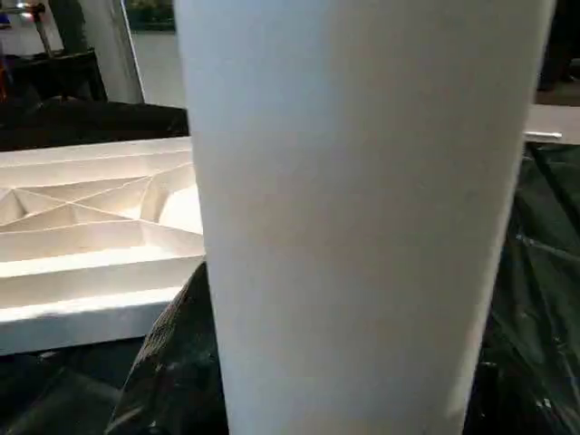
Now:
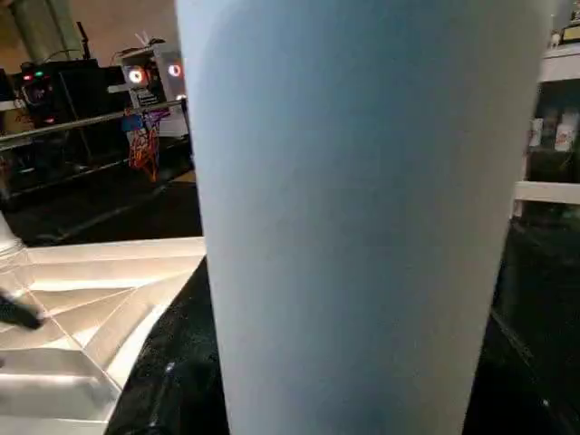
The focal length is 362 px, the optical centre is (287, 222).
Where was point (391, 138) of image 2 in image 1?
out of view
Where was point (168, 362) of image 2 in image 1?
on the gripper
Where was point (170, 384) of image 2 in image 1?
on the gripper
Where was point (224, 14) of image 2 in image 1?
out of view
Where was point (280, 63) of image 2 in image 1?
out of view
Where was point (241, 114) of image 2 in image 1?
out of view
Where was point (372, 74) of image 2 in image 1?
out of view
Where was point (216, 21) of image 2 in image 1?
out of view
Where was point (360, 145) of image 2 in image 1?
out of view
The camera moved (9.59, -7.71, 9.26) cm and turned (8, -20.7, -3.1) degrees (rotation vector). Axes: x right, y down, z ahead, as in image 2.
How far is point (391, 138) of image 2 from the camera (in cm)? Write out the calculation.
Match in image 1: out of view, so can't triangulate
Estimated depth: about 4.3 cm
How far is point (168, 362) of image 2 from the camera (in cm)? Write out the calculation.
Match in image 1: it moves with the camera, so can't triangulate
Estimated depth: about 6.3 cm
